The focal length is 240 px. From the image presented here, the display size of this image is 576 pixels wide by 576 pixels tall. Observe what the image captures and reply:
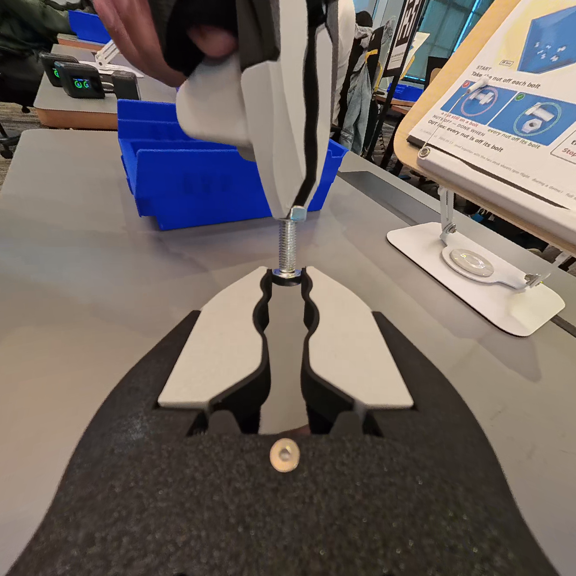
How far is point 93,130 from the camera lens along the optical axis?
1.795 ft

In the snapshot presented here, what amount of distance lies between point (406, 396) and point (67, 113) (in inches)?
30.32

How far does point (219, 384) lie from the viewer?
67 mm

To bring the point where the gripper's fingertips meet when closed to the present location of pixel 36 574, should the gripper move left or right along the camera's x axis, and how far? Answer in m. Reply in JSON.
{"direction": "left", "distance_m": 0.039}

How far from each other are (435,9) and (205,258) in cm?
780.5

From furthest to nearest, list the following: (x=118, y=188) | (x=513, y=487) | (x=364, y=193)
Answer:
1. (x=364, y=193)
2. (x=118, y=188)
3. (x=513, y=487)

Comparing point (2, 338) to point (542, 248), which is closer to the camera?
point (2, 338)

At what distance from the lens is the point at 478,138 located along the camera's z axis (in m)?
0.265

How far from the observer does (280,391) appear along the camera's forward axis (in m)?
0.196

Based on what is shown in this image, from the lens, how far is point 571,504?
0.566 feet

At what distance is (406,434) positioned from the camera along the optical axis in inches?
2.22

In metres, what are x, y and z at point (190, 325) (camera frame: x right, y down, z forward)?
(-0.035, 0.013, 0.086)

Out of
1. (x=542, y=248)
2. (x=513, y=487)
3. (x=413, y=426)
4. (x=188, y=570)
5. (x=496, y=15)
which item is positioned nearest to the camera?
(x=188, y=570)

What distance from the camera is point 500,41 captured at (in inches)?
10.49

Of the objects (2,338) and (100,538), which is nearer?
(100,538)

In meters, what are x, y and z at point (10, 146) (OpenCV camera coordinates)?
(-2.124, -1.079, 1.847)

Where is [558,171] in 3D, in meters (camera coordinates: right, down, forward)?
(0.246, -0.106, 0.220)

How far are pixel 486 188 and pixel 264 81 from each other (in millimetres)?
259

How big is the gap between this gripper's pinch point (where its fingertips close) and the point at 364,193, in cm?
46.1

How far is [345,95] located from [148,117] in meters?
1.195

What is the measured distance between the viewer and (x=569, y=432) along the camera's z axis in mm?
211

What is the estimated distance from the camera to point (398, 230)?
418 millimetres

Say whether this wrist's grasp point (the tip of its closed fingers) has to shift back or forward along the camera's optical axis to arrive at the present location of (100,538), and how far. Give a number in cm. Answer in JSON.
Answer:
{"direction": "back", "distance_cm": 10.4}

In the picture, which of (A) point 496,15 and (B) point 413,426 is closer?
(B) point 413,426

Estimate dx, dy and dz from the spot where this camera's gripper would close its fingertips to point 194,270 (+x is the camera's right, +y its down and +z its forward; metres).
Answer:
(-0.107, -0.011, 0.135)

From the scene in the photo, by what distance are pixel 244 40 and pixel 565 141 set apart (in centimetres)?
30.5

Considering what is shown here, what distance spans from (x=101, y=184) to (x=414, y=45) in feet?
12.187
